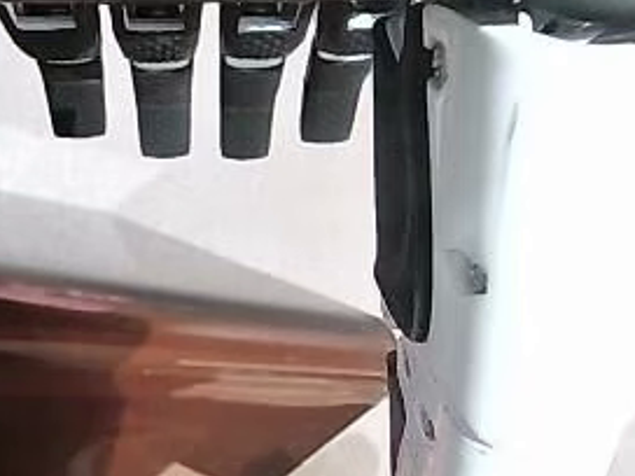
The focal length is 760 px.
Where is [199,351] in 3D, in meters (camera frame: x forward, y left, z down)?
(0.310, 0.049, 0.047)

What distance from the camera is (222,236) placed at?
756mm

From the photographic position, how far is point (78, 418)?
297 millimetres

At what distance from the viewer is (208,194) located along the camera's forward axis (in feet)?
2.439

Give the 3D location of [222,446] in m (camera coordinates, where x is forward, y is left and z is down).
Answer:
(0.375, 0.048, 0.103)

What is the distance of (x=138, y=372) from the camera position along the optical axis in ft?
0.960

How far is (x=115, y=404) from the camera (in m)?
0.302

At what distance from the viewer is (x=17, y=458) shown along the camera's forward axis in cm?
29.8

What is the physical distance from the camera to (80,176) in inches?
25.11

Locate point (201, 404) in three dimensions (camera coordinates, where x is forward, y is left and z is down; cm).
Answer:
(33.4, 5.2, 7.3)

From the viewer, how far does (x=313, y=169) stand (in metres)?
0.847

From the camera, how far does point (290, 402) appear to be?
370mm

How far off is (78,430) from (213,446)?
0.084 m
